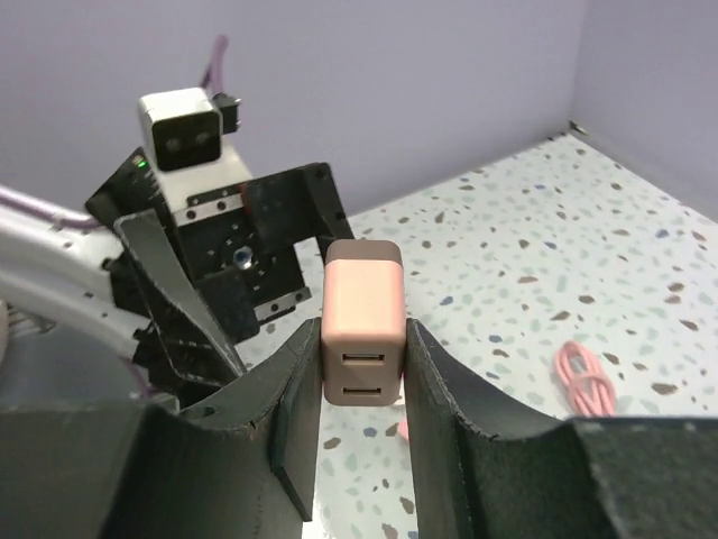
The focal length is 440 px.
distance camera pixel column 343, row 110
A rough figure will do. 72 cm.
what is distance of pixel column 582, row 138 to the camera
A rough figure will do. 84 cm.
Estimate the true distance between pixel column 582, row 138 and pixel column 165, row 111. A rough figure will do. 81 cm.
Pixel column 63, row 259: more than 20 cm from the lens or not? Yes.
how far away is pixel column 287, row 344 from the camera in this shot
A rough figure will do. 12 cm.
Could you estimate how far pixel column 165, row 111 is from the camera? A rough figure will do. 25 cm.
